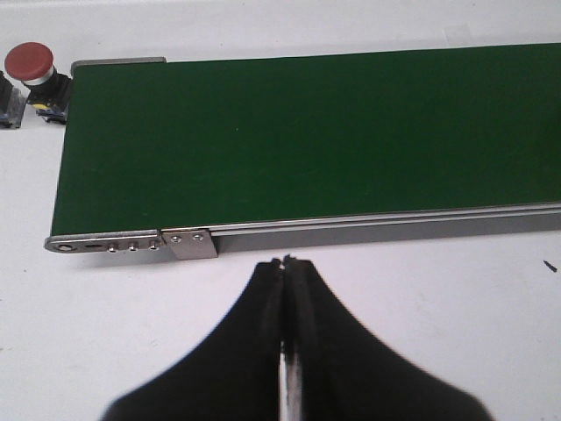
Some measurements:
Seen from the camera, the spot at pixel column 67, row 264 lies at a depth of 36.3cm.
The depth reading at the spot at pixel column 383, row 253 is 37.4cm.
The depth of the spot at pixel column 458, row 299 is 35.9cm.
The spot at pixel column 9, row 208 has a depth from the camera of 38.2cm.
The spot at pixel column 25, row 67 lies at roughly 35.4cm from the camera.
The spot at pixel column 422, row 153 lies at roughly 33.5cm from the camera.
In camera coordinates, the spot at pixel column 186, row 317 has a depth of 34.8cm.
